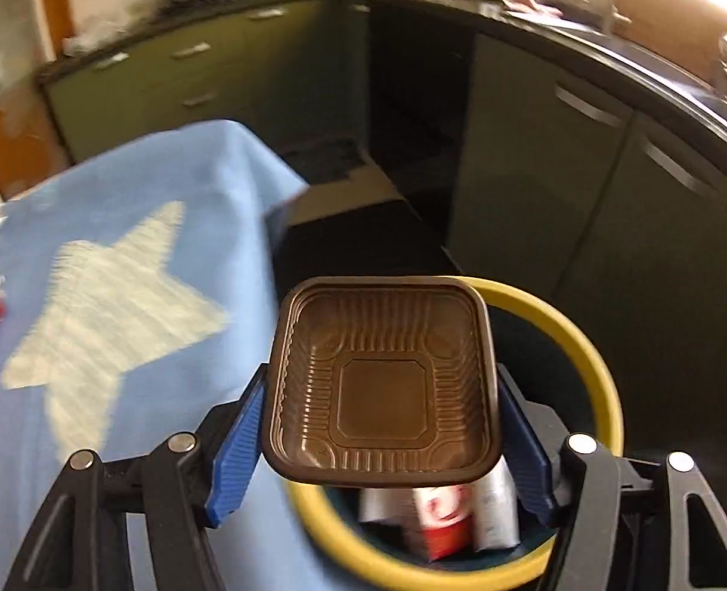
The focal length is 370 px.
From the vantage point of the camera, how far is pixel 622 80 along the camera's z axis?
352 mm

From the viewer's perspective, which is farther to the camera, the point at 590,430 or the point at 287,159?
the point at 287,159

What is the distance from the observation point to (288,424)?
0.10 m

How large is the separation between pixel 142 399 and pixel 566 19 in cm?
118.5

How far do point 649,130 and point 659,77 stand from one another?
0.13m

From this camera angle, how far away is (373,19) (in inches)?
38.04

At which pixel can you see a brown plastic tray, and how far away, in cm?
(384,378), 10.6 cm

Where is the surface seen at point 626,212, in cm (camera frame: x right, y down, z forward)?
(40.6, -12.4, 44.9)

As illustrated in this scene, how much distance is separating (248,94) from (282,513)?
1.55 m

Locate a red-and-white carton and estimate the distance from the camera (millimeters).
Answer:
(444, 521), 226 millimeters

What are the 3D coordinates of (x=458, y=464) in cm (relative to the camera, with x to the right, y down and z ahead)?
(2.5, 4.5, 8.7)

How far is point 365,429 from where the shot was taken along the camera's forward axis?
9.7cm

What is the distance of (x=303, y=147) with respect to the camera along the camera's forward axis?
5.291 feet

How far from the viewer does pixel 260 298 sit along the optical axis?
0.796 feet

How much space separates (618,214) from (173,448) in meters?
0.62

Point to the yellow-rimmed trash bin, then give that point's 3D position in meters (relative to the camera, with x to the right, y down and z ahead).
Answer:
(599, 366), at (0.176, 0.055, 0.230)

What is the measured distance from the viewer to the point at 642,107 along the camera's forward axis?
343 mm

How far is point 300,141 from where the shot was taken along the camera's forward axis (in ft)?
5.19

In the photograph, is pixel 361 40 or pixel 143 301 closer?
pixel 143 301

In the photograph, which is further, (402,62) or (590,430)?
(402,62)
